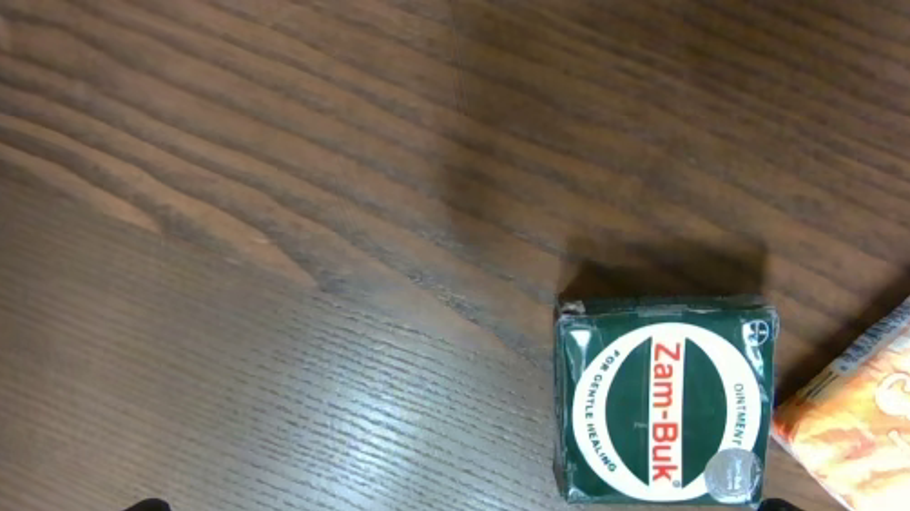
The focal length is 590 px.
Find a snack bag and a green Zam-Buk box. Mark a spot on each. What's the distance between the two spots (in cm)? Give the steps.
Snack bag: pixel (905, 426), depth ~ 16.6 cm
Green Zam-Buk box: pixel (662, 359), depth ~ 17.2 cm
Difference in the image plane ~ 7.1 cm
Depth difference = 17.2 - 16.6 = 0.6 cm
Total distance = sqrt(difference in the image plane**2 + depth difference**2) = sqrt(7.1**2 + 0.6**2) = 7.1 cm
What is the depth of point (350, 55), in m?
0.190
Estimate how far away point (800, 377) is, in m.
0.194
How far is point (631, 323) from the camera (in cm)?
17.1
